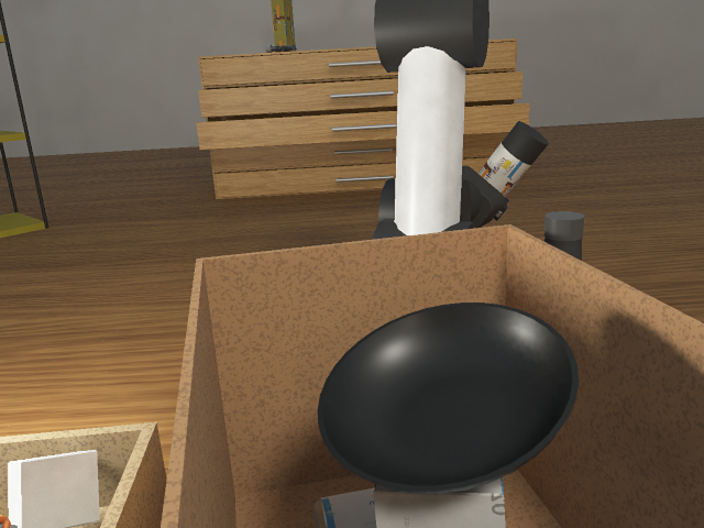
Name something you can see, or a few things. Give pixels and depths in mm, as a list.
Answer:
- bowl (448,397): 352 mm
- cube (54,491): 445 mm

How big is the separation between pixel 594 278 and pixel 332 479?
0.296 meters

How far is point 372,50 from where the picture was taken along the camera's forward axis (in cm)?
169.7

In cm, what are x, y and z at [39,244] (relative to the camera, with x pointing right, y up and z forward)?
(-73.3, 4.5, 142.1)

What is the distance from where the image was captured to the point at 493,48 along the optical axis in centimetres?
170.4

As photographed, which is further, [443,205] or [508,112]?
[508,112]

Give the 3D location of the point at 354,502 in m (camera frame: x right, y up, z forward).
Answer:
(0.002, -0.164, 0.418)

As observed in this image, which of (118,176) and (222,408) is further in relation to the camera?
(118,176)

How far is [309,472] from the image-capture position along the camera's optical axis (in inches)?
21.20

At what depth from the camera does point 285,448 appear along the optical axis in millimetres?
526

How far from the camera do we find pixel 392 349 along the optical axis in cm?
38.3

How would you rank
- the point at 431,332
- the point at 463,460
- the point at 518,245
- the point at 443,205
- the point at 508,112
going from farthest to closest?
the point at 508,112, the point at 443,205, the point at 518,245, the point at 431,332, the point at 463,460

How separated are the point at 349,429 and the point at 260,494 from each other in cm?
23.5

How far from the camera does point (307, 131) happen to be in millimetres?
1612

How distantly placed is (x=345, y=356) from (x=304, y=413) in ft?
0.555

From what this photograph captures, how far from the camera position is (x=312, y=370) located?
0.510 metres

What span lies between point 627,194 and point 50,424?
144.6 centimetres

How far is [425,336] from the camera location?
1.264 feet
